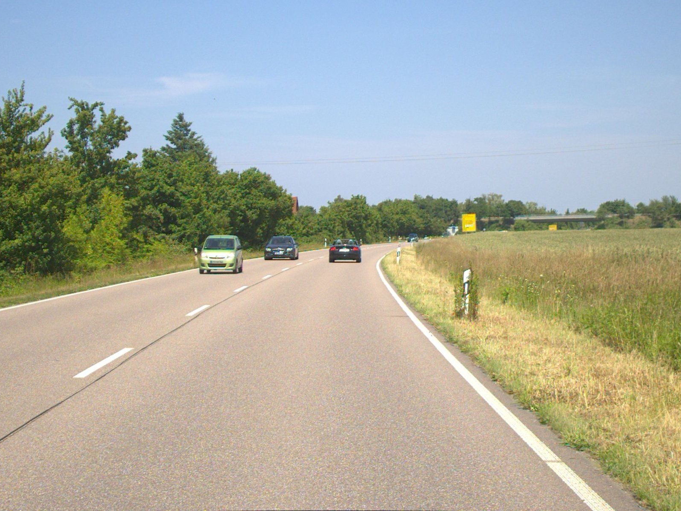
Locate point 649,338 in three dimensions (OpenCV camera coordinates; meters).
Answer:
(3.97, 1.06, 18.79)

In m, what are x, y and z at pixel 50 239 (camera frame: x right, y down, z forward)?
(-10.13, -0.55, 50.94)

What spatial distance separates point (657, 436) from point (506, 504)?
8.39 ft

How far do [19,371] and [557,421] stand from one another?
695 cm

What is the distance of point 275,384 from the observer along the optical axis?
14.9 metres

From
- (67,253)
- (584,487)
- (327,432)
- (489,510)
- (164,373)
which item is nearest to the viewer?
(489,510)

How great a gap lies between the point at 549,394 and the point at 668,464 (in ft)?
14.1

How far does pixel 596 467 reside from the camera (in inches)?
381

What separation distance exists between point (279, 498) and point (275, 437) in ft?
8.17

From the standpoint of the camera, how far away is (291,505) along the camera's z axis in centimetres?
835

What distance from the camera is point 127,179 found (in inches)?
2781

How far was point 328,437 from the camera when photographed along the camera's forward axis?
36.2 feet

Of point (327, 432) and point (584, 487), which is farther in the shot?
point (327, 432)

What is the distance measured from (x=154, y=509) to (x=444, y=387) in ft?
22.8

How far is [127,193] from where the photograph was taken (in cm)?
7053

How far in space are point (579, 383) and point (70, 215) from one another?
39944 millimetres

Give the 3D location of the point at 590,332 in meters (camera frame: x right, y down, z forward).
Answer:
(3.87, 1.18, 22.61)

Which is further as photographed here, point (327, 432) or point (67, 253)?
point (67, 253)

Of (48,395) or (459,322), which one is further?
(459,322)

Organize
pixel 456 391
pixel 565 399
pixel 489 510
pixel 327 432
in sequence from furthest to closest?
pixel 456 391 → pixel 565 399 → pixel 327 432 → pixel 489 510

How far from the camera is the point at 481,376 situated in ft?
52.1

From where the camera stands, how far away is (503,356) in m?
17.1

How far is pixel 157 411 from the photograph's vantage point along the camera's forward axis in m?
12.6
